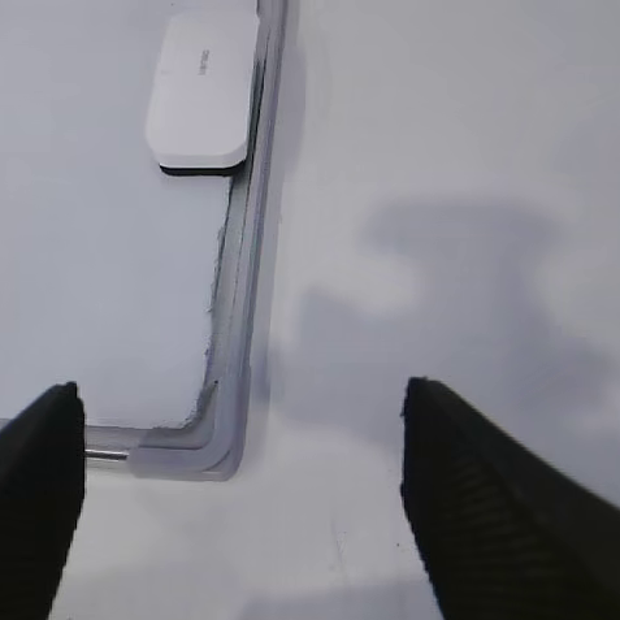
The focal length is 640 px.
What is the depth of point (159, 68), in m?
0.404
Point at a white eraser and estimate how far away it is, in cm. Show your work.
Pixel: (200, 98)
Opposite edges: (153, 87), (251, 95)
Apparent size = √((251 - 153)² + (95 - 87)²) = 98 px
True size ≈ 6.2 cm
Distance from the camera = focal length × true size / apparent size = 640 × 6.2 / 98 = 40.5 cm
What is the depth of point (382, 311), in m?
0.347
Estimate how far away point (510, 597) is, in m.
0.077
